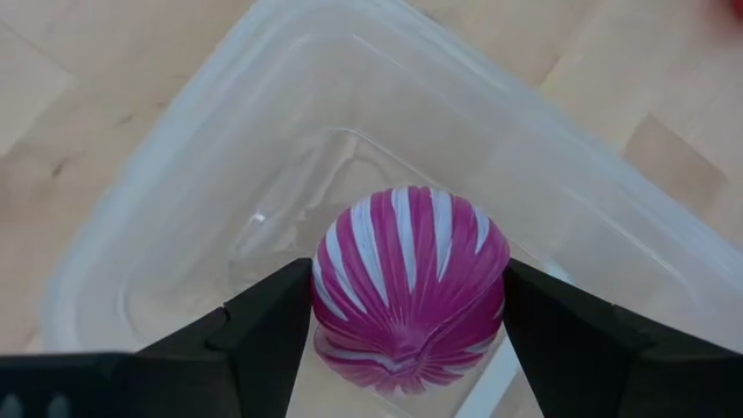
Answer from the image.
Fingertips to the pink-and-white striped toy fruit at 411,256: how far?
Approx. 2.2 cm.
